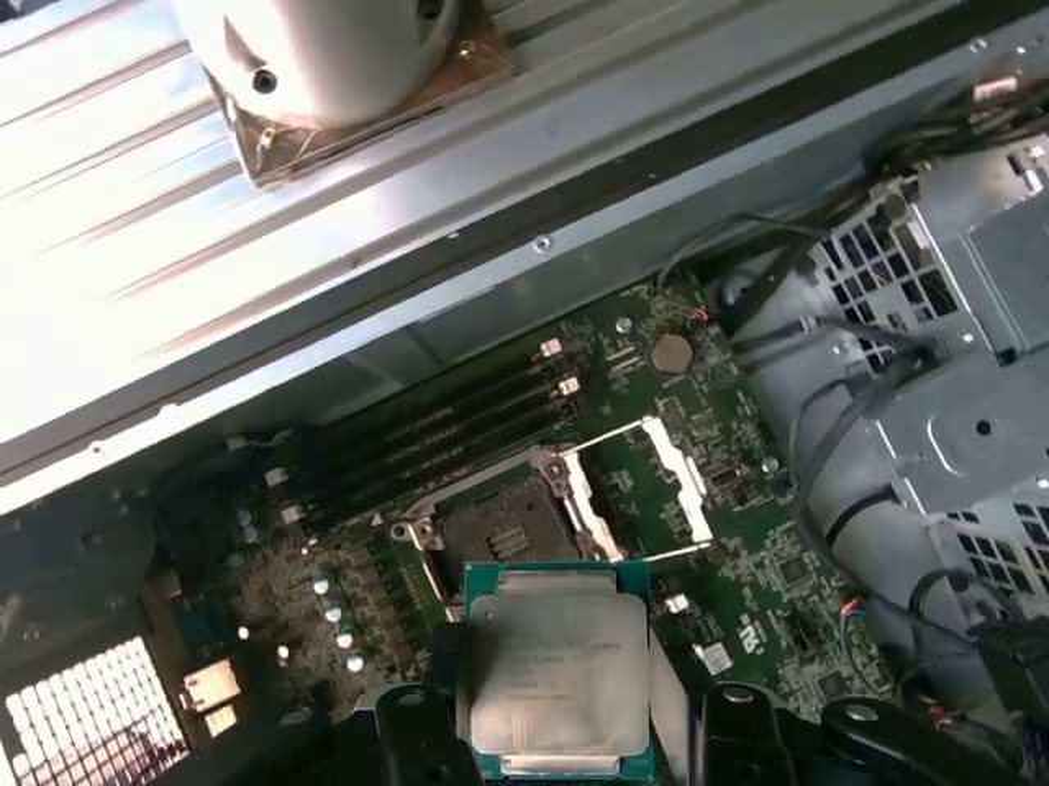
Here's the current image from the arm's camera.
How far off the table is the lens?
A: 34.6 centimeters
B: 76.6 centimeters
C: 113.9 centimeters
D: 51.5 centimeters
A
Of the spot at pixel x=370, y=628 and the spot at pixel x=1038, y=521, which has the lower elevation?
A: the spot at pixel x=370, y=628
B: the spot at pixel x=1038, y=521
A
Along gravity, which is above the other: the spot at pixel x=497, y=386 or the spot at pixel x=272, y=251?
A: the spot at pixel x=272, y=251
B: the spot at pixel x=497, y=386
B
